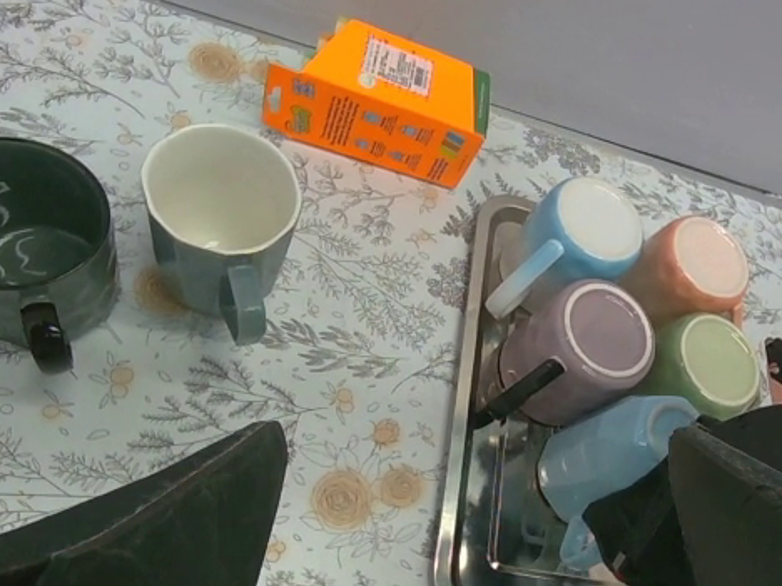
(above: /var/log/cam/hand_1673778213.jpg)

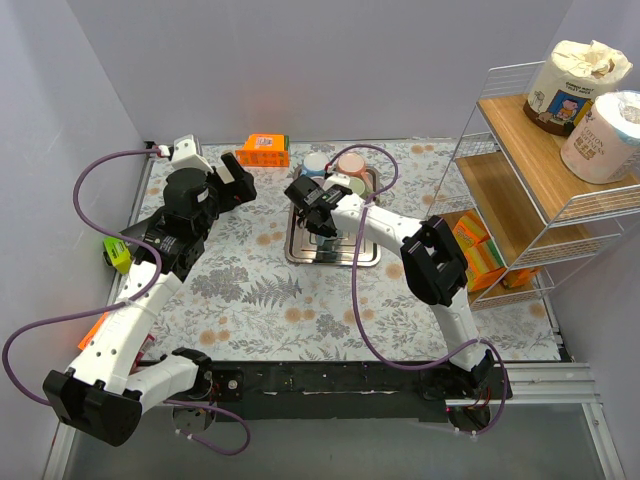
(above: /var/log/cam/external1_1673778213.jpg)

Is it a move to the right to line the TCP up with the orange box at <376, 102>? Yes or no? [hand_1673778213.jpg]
no
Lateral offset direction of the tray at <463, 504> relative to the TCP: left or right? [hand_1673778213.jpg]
left
